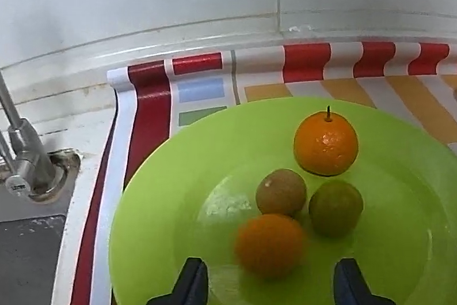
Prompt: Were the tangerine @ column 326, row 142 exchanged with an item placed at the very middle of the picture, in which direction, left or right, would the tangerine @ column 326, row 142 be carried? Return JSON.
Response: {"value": "left"}

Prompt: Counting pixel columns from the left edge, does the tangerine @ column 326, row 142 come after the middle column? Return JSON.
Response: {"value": "yes"}

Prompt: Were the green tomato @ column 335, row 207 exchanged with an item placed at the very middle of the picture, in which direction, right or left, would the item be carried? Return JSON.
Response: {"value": "right"}

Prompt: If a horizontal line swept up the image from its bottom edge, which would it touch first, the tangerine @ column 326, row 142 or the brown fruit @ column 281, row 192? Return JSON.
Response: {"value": "the brown fruit"}

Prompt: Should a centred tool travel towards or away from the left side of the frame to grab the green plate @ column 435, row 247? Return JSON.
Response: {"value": "away from"}

